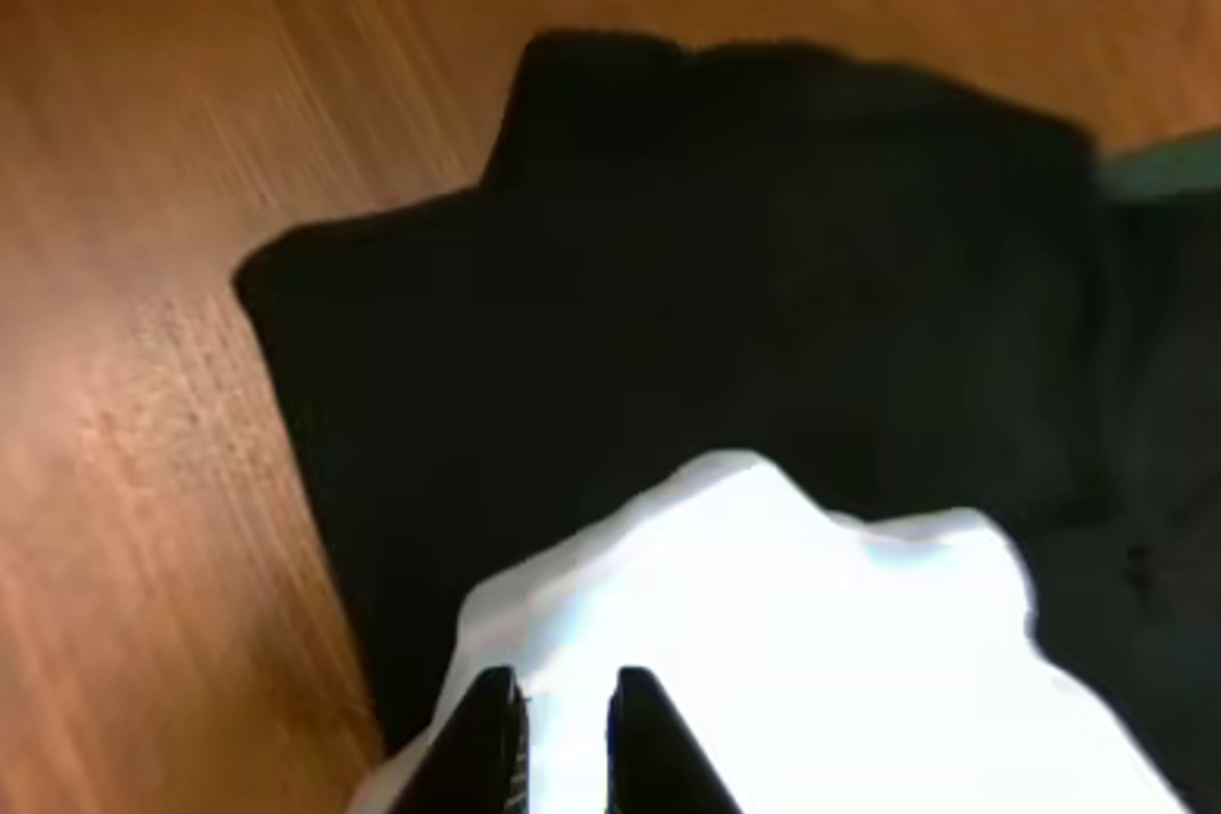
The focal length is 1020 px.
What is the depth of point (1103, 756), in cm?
16.4
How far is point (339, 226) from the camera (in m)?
0.21
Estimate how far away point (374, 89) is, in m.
0.22
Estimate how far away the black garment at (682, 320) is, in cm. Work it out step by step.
Physical size ~ 18.6 cm
Edge pixels: (298, 452), (1086, 183)
Size in the image = sqrt((1086 - 298)**2 + (452 - 183)**2) = 833 px
Distance from the camera = focal length * physical size / size in the image = 1020 * 18.6 / 833 = 22.8 cm
